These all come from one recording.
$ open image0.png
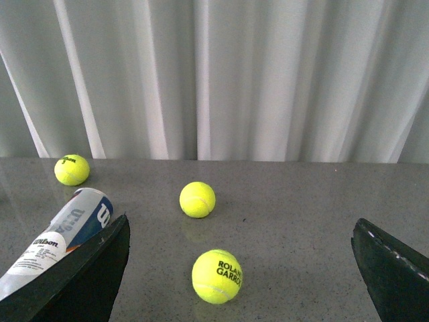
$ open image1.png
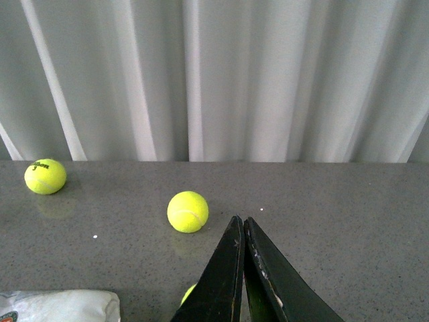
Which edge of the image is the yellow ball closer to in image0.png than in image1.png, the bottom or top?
Bottom
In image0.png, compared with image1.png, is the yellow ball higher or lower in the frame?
Lower
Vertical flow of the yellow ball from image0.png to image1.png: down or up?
Up
